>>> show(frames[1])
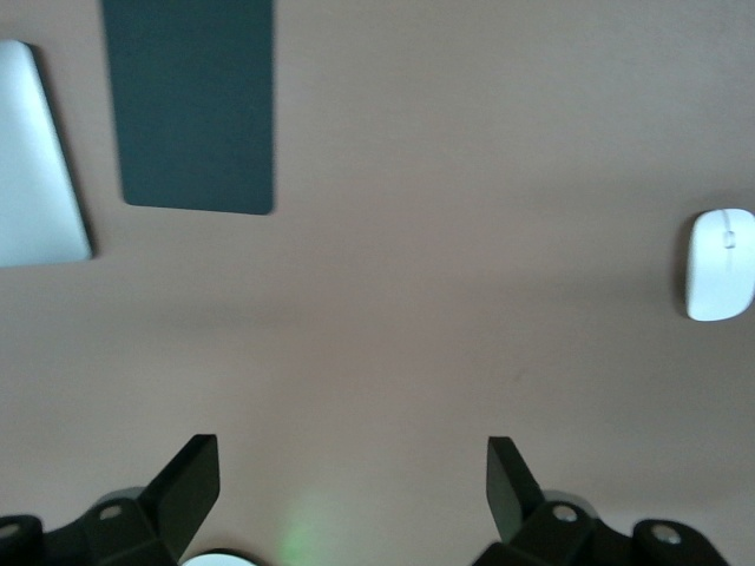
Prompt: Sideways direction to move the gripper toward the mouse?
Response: right

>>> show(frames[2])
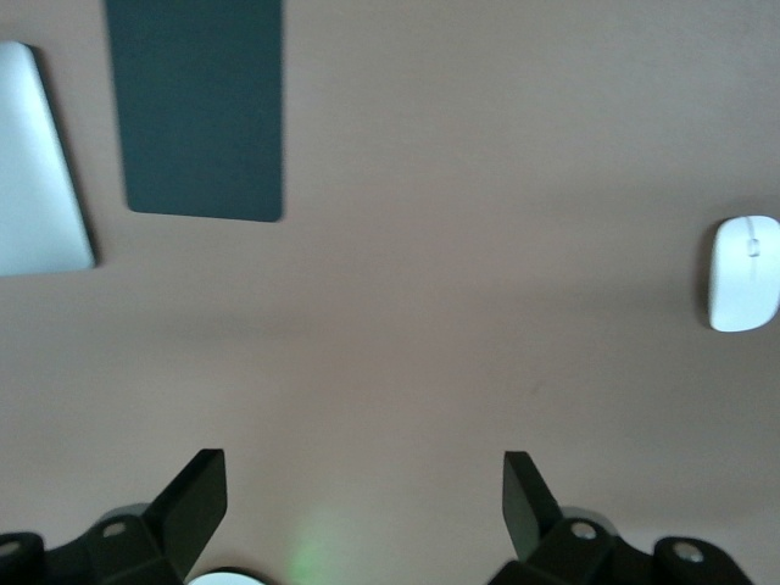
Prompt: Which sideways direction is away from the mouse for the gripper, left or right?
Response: left

